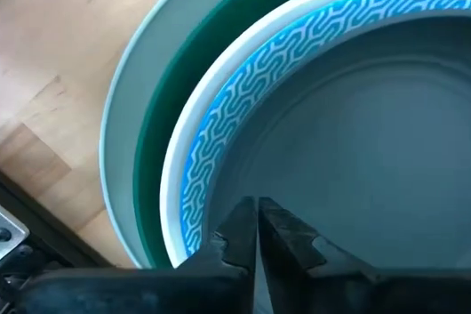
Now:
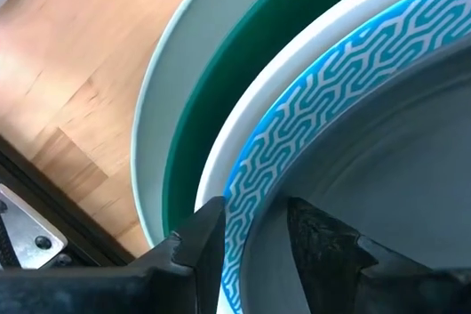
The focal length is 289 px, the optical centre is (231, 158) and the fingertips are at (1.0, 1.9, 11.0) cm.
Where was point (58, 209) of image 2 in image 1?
[18, 203]
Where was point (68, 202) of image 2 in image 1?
[27, 197]
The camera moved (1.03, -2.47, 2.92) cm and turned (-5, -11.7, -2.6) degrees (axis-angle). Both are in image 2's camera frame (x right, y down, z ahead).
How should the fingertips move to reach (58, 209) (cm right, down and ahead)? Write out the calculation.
Match in image 1: (18, 203)
Lens distortion: small
Corrected for the turn = (18, 203) rotated by (5, 11.7, 2.6) degrees = (98, 166)
Parallax in y = 166 - 209 = -43 px
Pixels from centre = 166 - 158 = 8 px
Depth = (focal length * move down - pixels from centre * move ahead) / parallax = (289 * (-2.47) - 8 * 2.92) / (-43) = (-713.83 - 23.36) / (-43) = -737.19 / (-43) = 17.1 cm
Right of the camera = (x - centre x) * depth / focal length = (58 - 231) * 17.1 / 289 = -10.2 cm
Down from the camera = (y - centre y) * depth / focal length = (209 - 158) * 17.1 / 289 = 3.0 cm
From the fingertips = (right, down, depth) - fingertips = (-10.2, 3.0, 17.1) - (1.0, 1.9, 11.0) = (-11.2, 1.1, 6.1) cm
Is that point where the fingertips would close? no
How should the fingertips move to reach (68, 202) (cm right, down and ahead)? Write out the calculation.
Match in image 1: (27, 197)
Lens distortion: small
Corrected for the turn = (27, 197) rotated by (5, 11.7, 2.6) degrees = (105, 162)
Parallax in y = 162 - 202 = -40 px
Pixels from centre = 162 - 158 = 4 px
Depth = (focal length * move down - pixels from centre * move ahead) / parallax = (289 * (-2.47) - 4 * 2.92) / (-40) = (-713.83 - 11.68) / (-40) = -725.51 / (-40) = 18.1 cm
Right of the camera = (x - centre x) * depth / focal length = (68 - 231) * 18.1 / 289 = -10.2 cm
Down from the camera = (y - centre y) * depth / focal length = (202 - 158) * 18.1 / 289 = 2.8 cm
From the fingertips = (right, down, depth) - fingertips = (-10.2, 2.8, 18.1) - (1.0, 1.9, 11.0) = (-11.2, 0.9, 7.1) cm
Is that point where the fingertips would close? no
